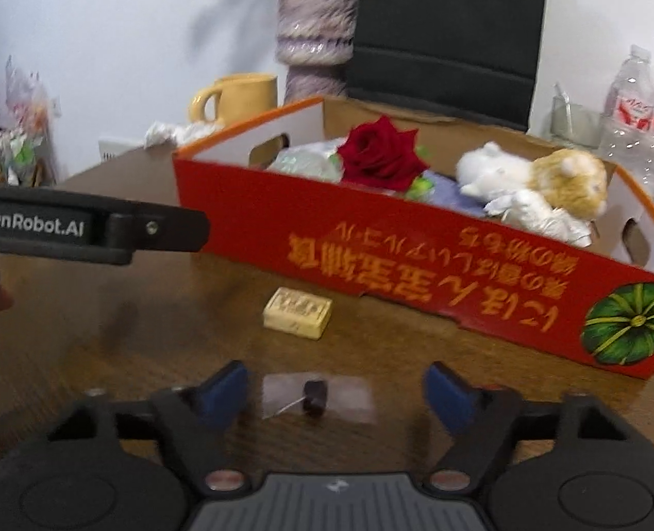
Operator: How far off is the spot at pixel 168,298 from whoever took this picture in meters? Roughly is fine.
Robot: About 0.22 meters
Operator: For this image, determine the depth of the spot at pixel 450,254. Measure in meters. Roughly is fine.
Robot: About 0.18 meters
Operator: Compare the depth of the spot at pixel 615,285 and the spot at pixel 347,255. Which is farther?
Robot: The spot at pixel 347,255
